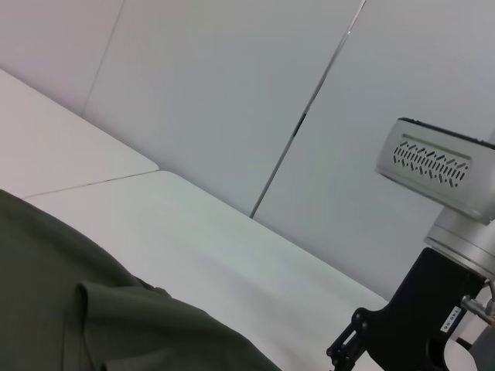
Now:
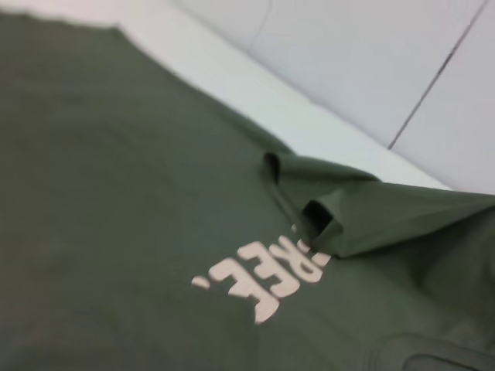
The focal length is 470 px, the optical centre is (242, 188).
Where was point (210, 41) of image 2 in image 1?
[31, 96]
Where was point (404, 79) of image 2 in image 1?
[260, 141]
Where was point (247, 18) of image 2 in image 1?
[76, 68]
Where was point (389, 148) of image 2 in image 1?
[251, 216]
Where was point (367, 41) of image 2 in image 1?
[217, 99]
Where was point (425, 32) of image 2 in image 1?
[276, 91]
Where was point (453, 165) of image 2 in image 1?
[317, 232]
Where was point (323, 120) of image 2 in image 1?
[176, 193]
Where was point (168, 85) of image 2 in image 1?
out of view
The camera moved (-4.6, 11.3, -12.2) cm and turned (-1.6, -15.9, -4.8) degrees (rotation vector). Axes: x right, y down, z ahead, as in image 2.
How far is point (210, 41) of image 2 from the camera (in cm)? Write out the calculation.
Same point in image 1: (31, 96)
Lens distortion: small
Without the rotation = (31, 96) rotated by (1.6, 15.9, 4.8) degrees = (181, 79)
Shift in y = 79 - 41 = 38 px
Pixels from centre = 79 - 188 = -109 px
Depth = (focal length × move down - pixels from centre × move ahead) / shift = (470 × 11.3 - (-109) × (-12.2)) / 38 = (5311 - 1329.8) / 38 = 3981.2 / 38 = 104.8 cm
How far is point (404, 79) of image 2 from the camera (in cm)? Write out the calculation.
Same point in image 1: (260, 141)
Lens distortion: small
Without the rotation = (260, 141) rotated by (1.6, 15.9, 4.8) degrees = (400, 132)
Shift in y = 132 - 79 = 53 px
Pixels from centre = 132 - 188 = -56 px
Depth = (focal length × move down - pixels from centre × move ahead) / shift = (470 × 11.3 - (-56) × (-12.2)) / 53 = (5311 - 683.2) / 53 = 4627.8 / 53 = 87.3 cm
